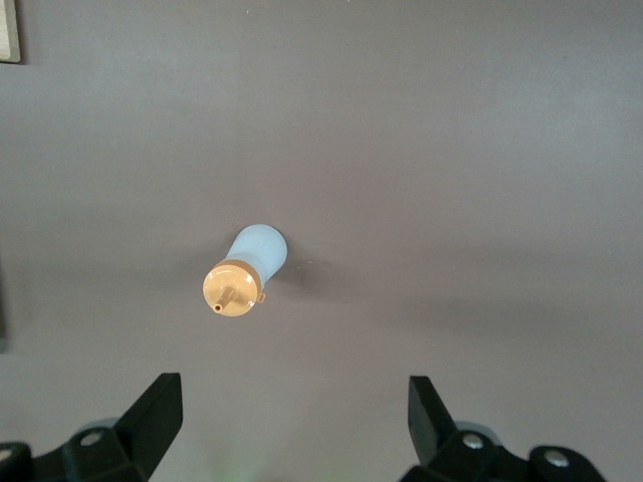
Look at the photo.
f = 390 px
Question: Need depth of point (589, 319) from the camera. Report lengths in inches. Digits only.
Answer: 21

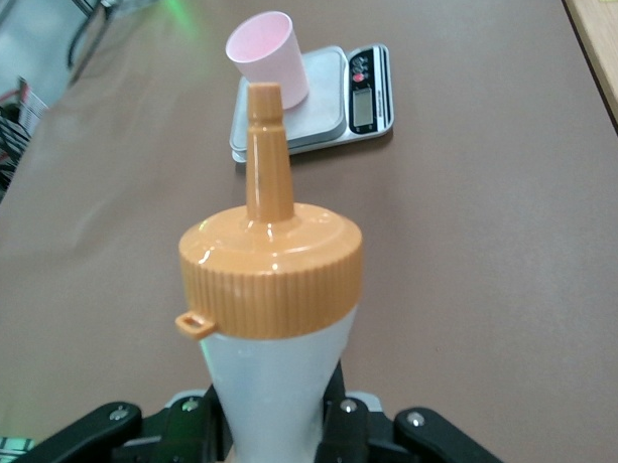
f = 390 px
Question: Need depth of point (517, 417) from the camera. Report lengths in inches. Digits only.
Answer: 11

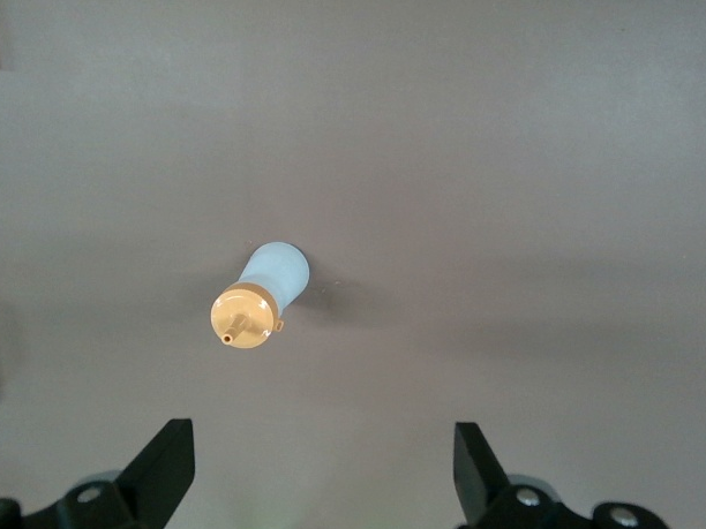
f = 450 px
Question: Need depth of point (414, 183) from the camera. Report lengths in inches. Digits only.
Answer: 19

